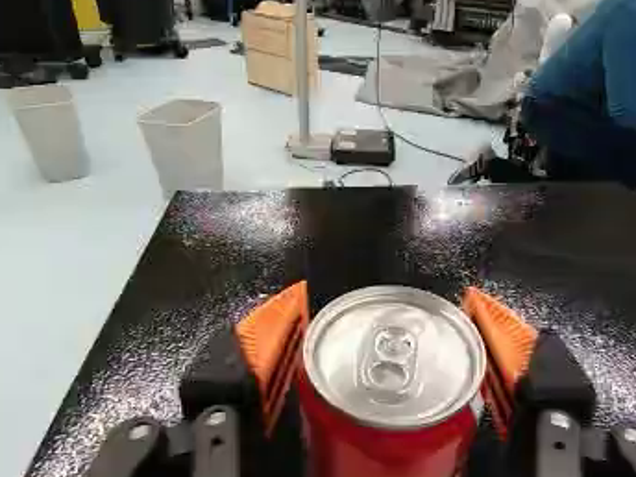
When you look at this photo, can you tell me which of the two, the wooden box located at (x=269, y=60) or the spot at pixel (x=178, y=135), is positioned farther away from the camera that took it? the wooden box located at (x=269, y=60)
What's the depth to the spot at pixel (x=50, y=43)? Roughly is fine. 3.6 m
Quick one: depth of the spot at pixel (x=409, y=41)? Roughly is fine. 5.1 m
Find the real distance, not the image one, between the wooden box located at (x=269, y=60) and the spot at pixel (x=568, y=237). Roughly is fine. 3.4 m
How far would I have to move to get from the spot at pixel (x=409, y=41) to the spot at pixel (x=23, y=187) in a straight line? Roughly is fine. 4.4 m
